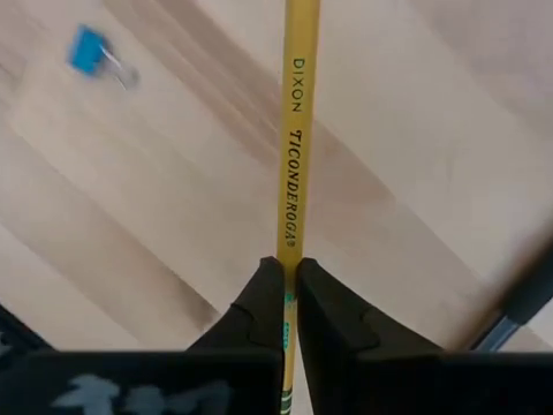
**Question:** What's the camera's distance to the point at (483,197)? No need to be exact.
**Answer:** ~0.15 m.

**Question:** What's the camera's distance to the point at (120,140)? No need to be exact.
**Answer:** ~0.16 m.

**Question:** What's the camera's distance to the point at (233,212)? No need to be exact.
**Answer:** ~0.16 m.

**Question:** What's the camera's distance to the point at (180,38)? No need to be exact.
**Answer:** ~0.14 m.

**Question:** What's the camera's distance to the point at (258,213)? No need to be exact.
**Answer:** ~0.16 m.

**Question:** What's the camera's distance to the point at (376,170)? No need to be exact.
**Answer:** ~0.15 m.

